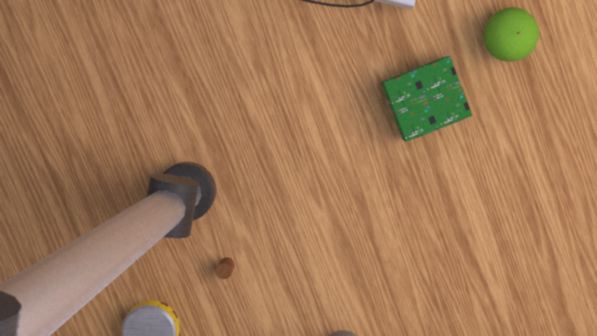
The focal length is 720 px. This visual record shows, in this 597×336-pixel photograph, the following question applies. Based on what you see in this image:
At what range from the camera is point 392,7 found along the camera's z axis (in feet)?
3.488

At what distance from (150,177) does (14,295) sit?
0.474 metres

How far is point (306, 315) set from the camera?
3.689 feet

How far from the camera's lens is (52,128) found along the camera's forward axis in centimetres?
109.8

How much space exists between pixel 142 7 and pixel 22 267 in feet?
1.463

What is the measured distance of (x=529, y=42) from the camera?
1000 millimetres

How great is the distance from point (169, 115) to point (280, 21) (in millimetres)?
220

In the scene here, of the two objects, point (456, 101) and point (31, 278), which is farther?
point (456, 101)

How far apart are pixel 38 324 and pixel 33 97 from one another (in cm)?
68.4

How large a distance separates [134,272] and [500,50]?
0.643m

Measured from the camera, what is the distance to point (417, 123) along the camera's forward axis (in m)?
1.032

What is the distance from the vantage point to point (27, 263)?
112.5 cm

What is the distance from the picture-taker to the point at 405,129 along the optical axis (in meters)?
1.033

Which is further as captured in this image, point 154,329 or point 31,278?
point 154,329

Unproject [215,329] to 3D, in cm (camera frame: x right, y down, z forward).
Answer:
(-13.1, 25.3, 113.1)

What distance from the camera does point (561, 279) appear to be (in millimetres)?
1107

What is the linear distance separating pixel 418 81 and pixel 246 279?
40.1cm

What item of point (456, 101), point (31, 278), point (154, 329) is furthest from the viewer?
point (154, 329)

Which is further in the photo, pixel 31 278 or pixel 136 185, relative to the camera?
pixel 136 185

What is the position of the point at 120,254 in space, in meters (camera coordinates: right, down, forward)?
(-0.165, 0.080, 0.668)

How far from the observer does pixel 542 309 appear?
1114 mm

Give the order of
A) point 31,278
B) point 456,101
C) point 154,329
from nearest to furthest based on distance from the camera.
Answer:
point 31,278
point 456,101
point 154,329

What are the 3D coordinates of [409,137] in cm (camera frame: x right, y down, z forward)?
(16.0, -4.4, 103.4)
